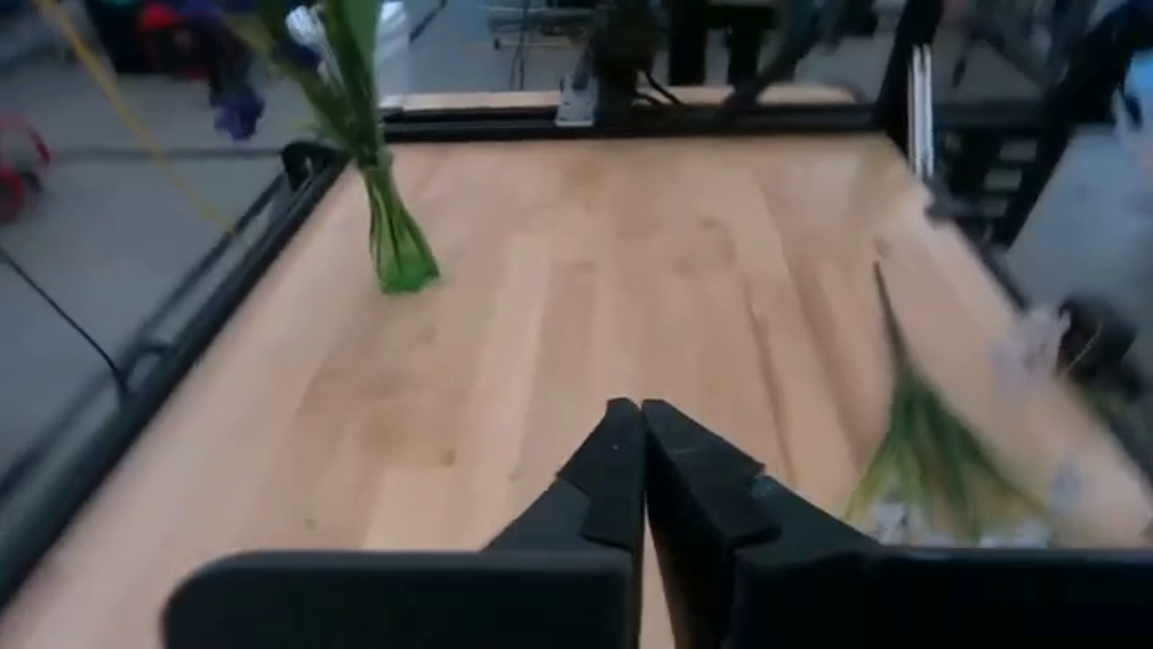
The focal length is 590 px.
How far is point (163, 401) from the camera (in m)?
0.478
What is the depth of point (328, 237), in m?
0.655
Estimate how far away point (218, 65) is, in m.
3.370
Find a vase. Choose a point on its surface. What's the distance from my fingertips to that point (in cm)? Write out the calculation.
Where the fingertips would meet: at (635, 432), depth ≈ 11.0 cm
Vase: at (406, 269), depth ≈ 56.3 cm
Ahead = object depth − fingertip depth = 56.3 − 11.0 = 45.3 cm
Right of the fingertips ≈ -17.9 cm
Down from the fingertips ≈ -7.8 cm
Distance = √(ahead² + right² + down²) = √(45.3² + (-17.9)² + (-7.8)²) = 49.3 cm
